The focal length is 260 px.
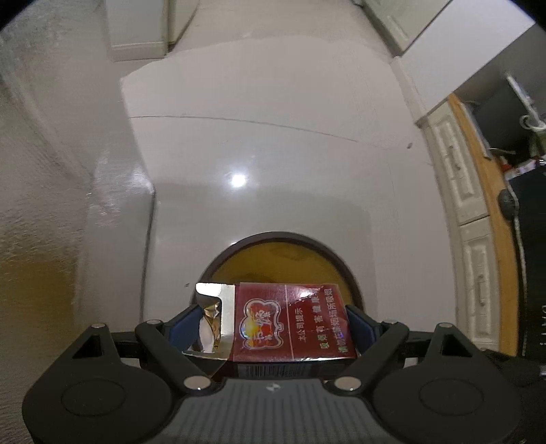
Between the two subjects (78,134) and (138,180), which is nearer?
(78,134)

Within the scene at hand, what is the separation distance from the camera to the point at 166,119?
0.612 metres

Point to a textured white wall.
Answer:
(40,170)

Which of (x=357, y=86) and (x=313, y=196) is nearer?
(x=313, y=196)

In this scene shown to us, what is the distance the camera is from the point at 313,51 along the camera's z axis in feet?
2.784

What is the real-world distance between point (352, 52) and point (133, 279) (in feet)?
4.330

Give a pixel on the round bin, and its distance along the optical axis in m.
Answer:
[273, 239], 0.354 m

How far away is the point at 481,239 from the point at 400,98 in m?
0.741

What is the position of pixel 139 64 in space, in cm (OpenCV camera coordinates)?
(-46.6, -64.7, 62.7)

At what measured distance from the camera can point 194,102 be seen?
2.120 ft

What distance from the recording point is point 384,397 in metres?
0.052

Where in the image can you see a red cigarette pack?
(289,324)

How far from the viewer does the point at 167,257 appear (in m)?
0.545

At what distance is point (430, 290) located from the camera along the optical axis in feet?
2.395

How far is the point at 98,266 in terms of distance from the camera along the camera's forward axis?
238mm

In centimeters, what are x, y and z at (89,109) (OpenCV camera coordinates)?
(-17.0, -12.9, 16.3)

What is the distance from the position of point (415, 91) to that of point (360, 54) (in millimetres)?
340

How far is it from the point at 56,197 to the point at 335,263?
34.5cm

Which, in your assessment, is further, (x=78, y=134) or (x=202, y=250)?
(x=202, y=250)

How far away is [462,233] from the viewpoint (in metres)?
0.734
